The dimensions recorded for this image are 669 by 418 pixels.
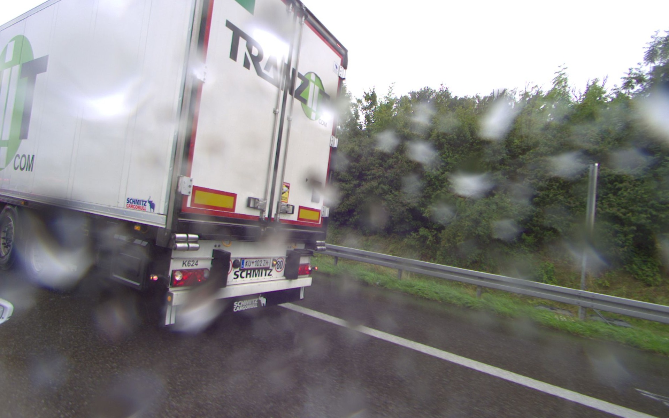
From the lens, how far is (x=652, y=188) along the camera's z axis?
953 cm

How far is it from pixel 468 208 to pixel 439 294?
4161mm

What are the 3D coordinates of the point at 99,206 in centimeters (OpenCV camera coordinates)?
(-259, -12, 377)

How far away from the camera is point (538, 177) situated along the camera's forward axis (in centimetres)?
1125

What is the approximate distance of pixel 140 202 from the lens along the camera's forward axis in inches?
129

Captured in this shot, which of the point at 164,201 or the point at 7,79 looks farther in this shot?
the point at 7,79

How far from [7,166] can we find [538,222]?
13.1 metres

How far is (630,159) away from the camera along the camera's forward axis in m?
10.2

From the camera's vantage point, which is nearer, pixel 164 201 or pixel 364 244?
pixel 164 201

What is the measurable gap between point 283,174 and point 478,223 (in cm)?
855

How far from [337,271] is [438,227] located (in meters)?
5.57

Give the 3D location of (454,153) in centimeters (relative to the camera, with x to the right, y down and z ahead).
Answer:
(428, -224, 1243)

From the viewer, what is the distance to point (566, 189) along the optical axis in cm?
1097

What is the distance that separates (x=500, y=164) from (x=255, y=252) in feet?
37.8

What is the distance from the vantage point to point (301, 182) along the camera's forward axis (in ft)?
15.3

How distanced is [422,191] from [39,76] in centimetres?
1071

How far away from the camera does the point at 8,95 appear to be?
5507 millimetres

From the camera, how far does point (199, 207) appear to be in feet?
10.9

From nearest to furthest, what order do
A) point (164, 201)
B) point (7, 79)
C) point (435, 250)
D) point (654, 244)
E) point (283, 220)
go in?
point (164, 201), point (283, 220), point (7, 79), point (654, 244), point (435, 250)

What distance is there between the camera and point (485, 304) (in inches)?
302

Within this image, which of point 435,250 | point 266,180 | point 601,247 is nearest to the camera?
point 266,180

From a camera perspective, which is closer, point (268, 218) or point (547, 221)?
point (268, 218)

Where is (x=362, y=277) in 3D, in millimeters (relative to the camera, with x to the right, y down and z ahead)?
(702, 1533, 9253)
